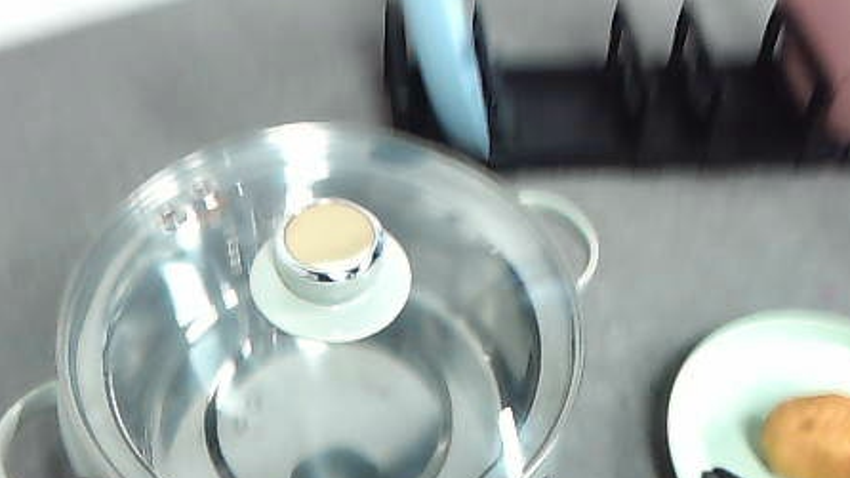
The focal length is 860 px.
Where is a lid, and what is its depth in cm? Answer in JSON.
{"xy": [380, 440], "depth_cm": 49.1}
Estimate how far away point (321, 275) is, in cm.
35.4
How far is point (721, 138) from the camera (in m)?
0.688
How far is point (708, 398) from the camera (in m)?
0.554
